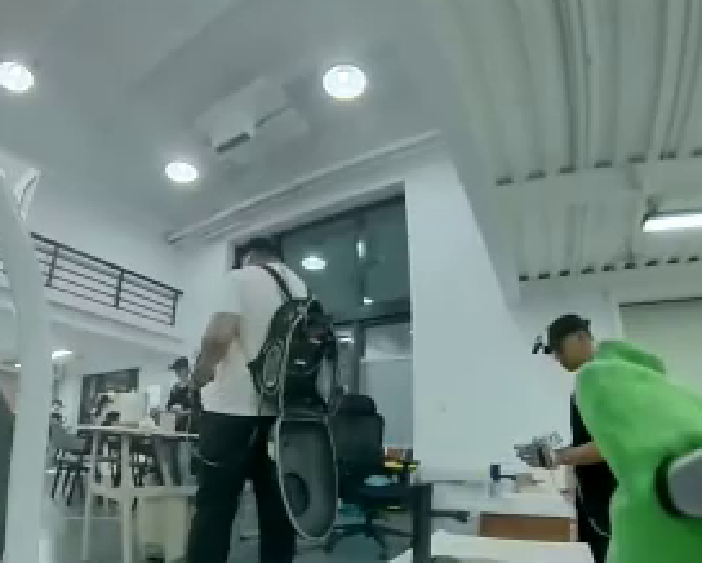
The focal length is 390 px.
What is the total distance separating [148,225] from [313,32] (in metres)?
4.422

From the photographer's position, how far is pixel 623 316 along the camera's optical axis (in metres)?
4.136

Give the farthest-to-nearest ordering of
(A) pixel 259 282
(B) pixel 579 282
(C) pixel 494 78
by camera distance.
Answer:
(B) pixel 579 282, (C) pixel 494 78, (A) pixel 259 282

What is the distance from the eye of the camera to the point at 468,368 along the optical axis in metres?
4.607

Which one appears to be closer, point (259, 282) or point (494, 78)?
point (259, 282)

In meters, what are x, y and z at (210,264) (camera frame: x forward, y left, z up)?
(6.823, 2.511, 0.368)

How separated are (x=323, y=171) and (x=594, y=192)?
3.889 metres

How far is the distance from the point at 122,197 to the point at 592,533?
7461 mm

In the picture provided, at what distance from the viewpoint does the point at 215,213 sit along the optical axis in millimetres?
6775

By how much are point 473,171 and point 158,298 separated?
5.755m

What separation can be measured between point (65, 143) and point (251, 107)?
9.524ft

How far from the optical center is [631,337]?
4.019 metres

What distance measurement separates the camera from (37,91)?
4.162 metres

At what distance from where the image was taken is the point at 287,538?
1.276 m

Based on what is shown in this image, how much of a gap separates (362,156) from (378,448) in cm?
423.5

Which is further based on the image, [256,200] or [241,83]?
[256,200]

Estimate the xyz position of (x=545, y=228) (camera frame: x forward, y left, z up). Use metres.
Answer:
(3.603, -1.800, 0.536)

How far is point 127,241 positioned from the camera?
626.3 cm

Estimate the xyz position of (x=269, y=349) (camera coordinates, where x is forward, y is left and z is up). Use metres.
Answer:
(1.378, 0.294, -0.243)

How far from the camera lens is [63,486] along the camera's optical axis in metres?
2.856

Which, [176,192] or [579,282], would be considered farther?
[176,192]

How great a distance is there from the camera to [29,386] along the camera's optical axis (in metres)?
0.129

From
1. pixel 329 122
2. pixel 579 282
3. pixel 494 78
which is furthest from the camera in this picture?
pixel 329 122
